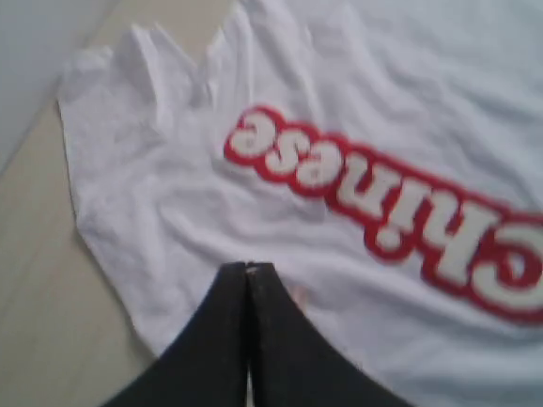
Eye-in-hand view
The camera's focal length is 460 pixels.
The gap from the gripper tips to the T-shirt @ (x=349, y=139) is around 31.4 centimetres.
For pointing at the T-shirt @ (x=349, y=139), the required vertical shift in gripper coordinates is down.
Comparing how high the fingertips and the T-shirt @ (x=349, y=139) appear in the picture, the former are lower.
